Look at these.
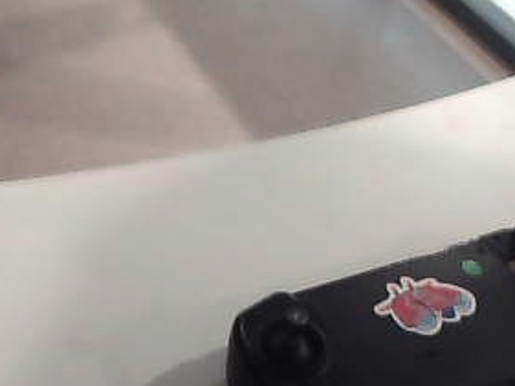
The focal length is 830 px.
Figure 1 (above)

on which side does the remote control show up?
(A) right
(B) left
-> A
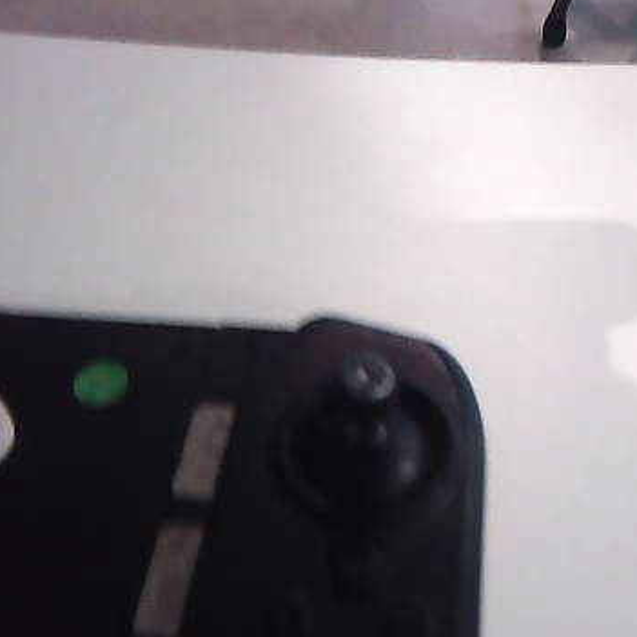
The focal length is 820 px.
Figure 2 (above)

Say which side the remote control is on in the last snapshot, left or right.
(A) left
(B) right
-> A
